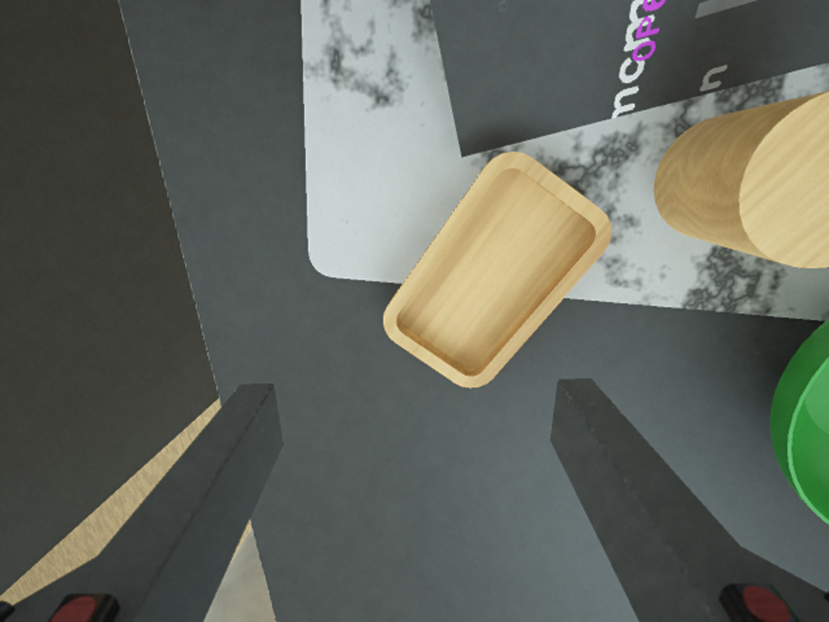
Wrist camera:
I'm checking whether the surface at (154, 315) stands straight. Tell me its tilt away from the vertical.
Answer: 0 deg
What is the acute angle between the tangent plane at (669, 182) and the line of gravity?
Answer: 0 deg
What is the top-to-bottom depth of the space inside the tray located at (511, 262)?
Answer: 8 millimetres
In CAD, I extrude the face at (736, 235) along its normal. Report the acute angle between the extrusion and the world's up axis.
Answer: 90 deg
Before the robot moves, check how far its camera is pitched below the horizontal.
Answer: 70 deg
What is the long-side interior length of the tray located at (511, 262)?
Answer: 73 millimetres
